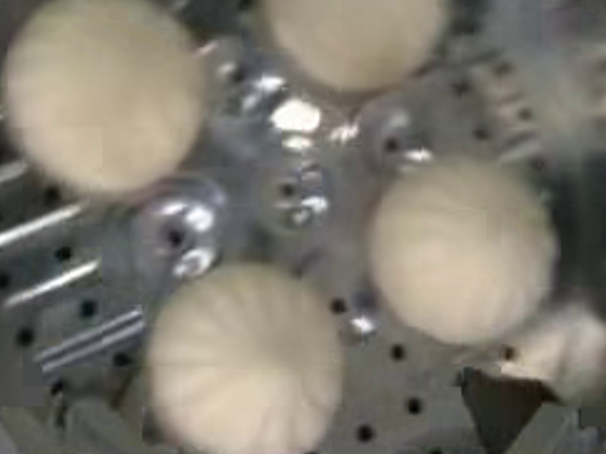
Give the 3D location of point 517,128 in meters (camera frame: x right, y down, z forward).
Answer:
(0.096, -0.045, 0.370)

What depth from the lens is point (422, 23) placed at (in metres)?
0.324

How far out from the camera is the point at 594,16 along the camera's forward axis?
1.072ft

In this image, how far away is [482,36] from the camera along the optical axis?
1.216 feet

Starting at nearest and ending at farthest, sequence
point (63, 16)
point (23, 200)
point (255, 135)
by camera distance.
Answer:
point (63, 16)
point (23, 200)
point (255, 135)

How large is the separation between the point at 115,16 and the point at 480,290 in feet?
0.548

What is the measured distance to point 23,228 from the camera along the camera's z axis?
306 mm

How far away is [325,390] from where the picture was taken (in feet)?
0.945

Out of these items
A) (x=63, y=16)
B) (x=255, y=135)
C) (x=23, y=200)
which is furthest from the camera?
(x=255, y=135)

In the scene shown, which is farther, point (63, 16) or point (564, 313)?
point (564, 313)

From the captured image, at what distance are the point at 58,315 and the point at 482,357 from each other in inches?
6.88

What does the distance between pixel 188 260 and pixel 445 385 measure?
11.9cm

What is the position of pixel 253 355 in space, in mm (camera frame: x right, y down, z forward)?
(-17, 43, 277)

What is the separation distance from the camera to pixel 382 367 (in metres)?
0.340

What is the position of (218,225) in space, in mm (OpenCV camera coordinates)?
(-34, -1, 327)

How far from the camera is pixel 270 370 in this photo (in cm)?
27.6

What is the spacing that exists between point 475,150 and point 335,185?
6.8 cm

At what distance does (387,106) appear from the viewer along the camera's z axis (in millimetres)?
355

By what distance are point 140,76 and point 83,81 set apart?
0.064ft

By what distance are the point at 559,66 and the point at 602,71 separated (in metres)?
0.024

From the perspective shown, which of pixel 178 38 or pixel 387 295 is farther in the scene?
pixel 387 295

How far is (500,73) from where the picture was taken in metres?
0.371

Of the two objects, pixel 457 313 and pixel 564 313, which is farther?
pixel 564 313
